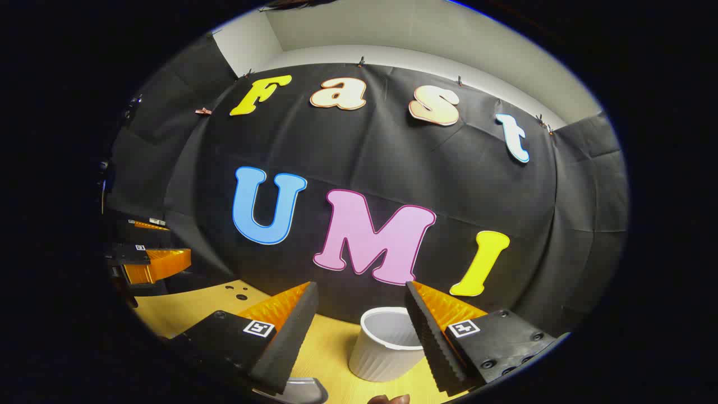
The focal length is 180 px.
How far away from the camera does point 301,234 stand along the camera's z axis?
0.599 m

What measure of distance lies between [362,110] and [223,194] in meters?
0.706

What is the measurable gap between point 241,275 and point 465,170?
1.077m

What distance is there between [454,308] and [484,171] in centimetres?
58.2

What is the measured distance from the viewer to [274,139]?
581mm

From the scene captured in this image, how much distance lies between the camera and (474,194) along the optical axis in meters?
0.498

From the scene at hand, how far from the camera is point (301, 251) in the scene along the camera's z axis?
60.2 cm

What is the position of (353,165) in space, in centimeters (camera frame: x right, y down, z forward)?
(-2.2, -15.1, 56.6)

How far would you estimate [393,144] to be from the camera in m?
0.541

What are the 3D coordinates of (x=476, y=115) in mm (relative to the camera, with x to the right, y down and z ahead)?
(449, -399, 497)

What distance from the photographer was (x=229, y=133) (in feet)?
2.065

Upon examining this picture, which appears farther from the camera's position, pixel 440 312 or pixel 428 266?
pixel 428 266

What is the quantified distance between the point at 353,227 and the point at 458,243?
1.143ft

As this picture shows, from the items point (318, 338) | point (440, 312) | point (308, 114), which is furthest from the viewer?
point (308, 114)

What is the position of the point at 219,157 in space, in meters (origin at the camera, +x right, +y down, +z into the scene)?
(-0.680, -0.270, 0.640)

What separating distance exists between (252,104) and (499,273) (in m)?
1.333

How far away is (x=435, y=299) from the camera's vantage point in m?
0.105

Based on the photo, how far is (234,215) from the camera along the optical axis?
0.615 m

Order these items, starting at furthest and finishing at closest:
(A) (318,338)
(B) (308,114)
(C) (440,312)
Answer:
(B) (308,114)
(A) (318,338)
(C) (440,312)

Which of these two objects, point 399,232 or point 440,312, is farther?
point 399,232

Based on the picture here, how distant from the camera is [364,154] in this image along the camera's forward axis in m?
0.558

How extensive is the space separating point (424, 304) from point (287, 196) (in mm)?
577

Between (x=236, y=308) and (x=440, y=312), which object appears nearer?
(x=440, y=312)
